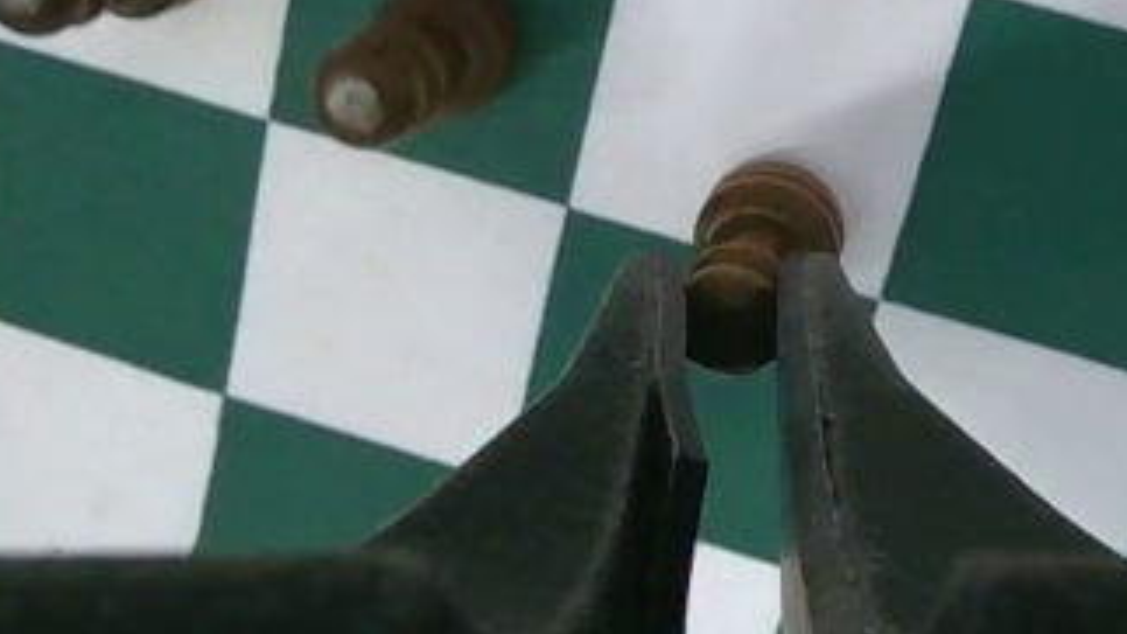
How wide do my fingers need to spread to hold the small dark pawn at pixel x=421, y=68?
1.3 cm or so.
please estimate depth for the small dark pawn at pixel x=421, y=68
It's 15.2 cm away.
